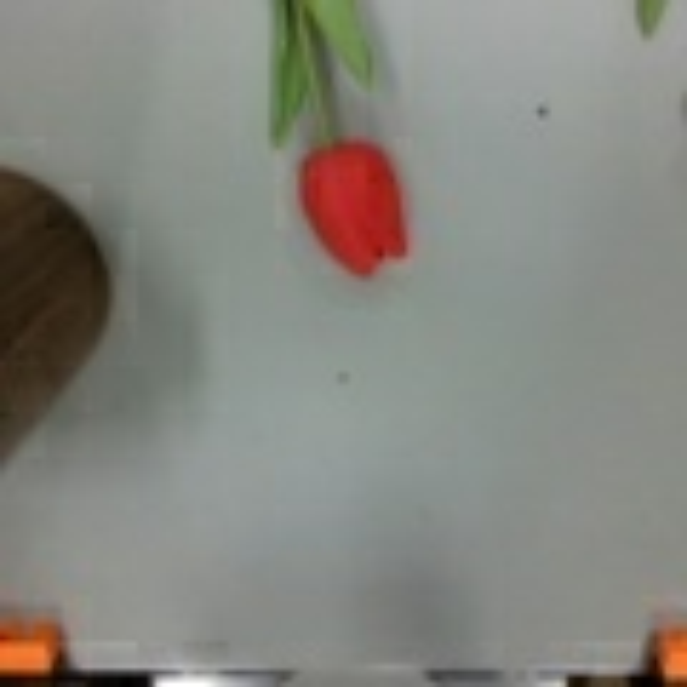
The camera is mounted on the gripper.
**Question:** For this image, determine the depth of the spot at (443, 409).
**Answer:** 34.3 cm

**Question:** Distance between the spot at (443, 409) and the spot at (60, 71) please
**Answer:** 18.3 cm

**Question:** As seen in the photo, which lies farther from the camera: the spot at (655, 42) or the spot at (289, 403)?
**Answer:** The spot at (289, 403)

**Question:** Can you measure the spot at (655, 42) to the spot at (649, 260)?
**Answer:** 7.4 cm

**Question:** How far does the spot at (60, 71) lie from the point of view of this shot?
**Answer:** 29.7 cm

**Question:** Depth reading at the spot at (380, 243)?
**Answer:** 29.7 cm

